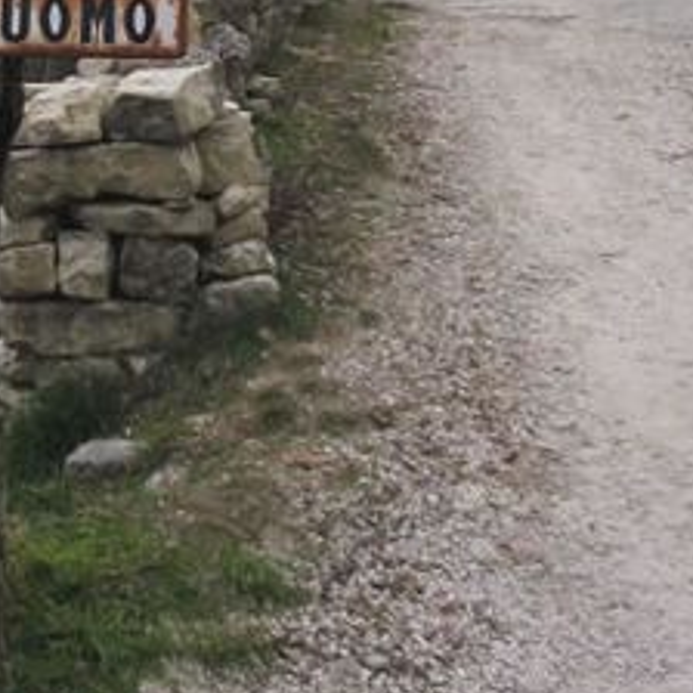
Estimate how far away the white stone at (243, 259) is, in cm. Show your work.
Endpoints: (201, 269), (276, 261)
Real span ≈ 27.2 cm
Span in pixels = sqrt((276 - 201)^2 + (269 - 261)^2) = 75 px
Focal length ≈ 1510 px
Depth = focal length * real span / span in pixels = 1510 * 27.2 / 75 = 547.6 cm
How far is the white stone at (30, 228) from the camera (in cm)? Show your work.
Endpoints: (0, 231), (53, 234)
Real span ≈ 19.1 cm
Span in pixels = sqrt((53 - 0)^2 + (234 - 231)^2) = 53 px
Depth = focal length * real span / span in pixels = 1510 * 19.1 / 53 = 544.2 cm
